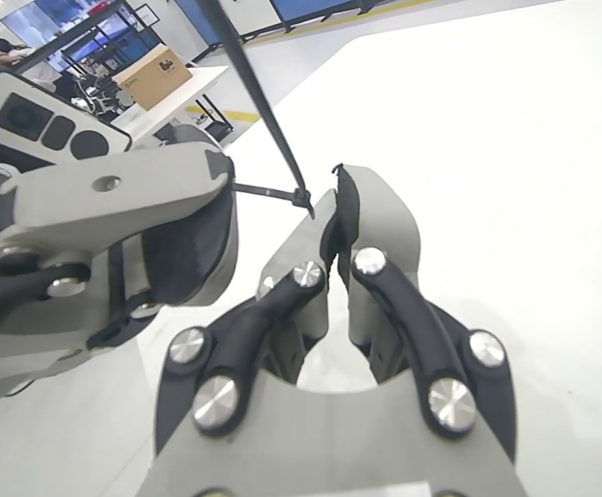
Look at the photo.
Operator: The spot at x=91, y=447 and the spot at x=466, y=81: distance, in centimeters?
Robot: The estimated distance from the spot at x=466, y=81 to the spot at x=91, y=447 is 171.9cm.
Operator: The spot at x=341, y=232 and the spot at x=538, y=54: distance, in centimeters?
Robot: The estimated distance from the spot at x=538, y=54 to the spot at x=341, y=232 is 33.1cm.
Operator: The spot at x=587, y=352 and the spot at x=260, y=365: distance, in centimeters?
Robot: The estimated distance from the spot at x=260, y=365 to the spot at x=587, y=352 is 16.3cm.
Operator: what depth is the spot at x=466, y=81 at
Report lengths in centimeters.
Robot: The camera sees the spot at x=466, y=81 at a depth of 29.0cm.
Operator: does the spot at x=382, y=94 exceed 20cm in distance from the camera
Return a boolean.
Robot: True
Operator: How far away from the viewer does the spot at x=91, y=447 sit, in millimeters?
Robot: Measured from the camera, the spot at x=91, y=447 is 1412mm away.
